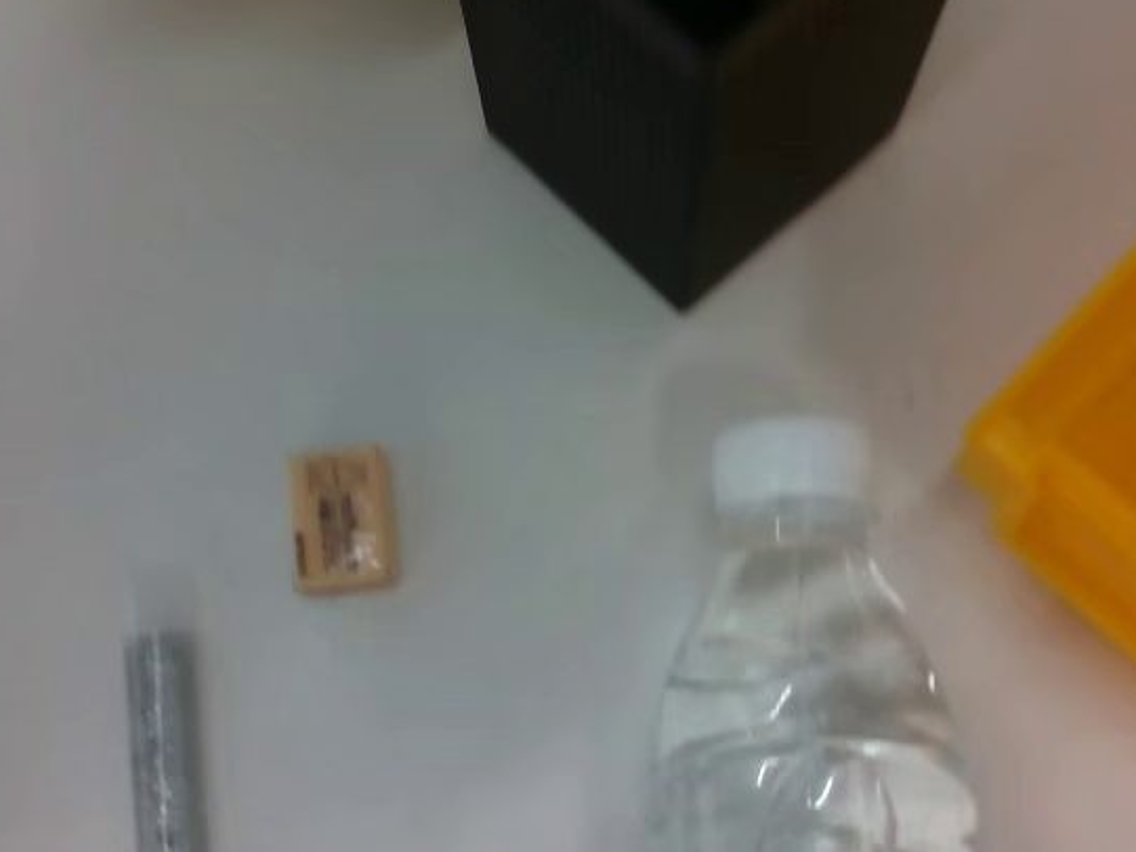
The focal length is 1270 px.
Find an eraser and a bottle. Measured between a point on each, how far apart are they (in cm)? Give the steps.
Eraser: pixel (345, 517), depth ≈ 28.3 cm
Bottle: pixel (815, 706), depth ≈ 22.3 cm
Gap across the image ≈ 9.6 cm
Depth gap = 28.3 - 22.3 = 6.0 cm
Straight-line distance = sqrt(gap across the image^2 + depth gap^2) = sqrt(9.6^2 + 6.0^2) = 11.3 cm
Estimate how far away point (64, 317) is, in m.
0.315
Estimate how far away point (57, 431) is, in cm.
30.7
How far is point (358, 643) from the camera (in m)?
0.285
